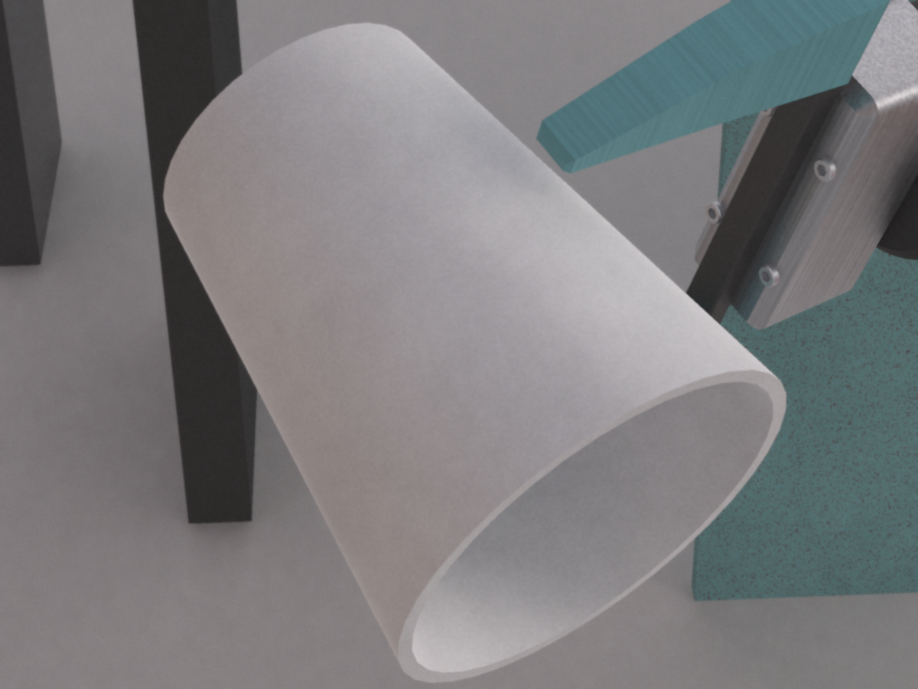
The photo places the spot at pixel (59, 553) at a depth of 80.2 in.
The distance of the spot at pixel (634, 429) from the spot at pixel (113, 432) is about 69.0 in.
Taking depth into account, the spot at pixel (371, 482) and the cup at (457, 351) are 1.1 in apart.
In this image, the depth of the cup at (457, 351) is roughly 15.5 in.
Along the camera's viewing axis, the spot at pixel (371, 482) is 15.7 in out.
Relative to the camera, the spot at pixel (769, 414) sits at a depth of 16.8 in.
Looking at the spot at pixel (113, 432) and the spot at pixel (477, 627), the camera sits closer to the spot at pixel (477, 627).
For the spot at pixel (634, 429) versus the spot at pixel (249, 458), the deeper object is the spot at pixel (249, 458).
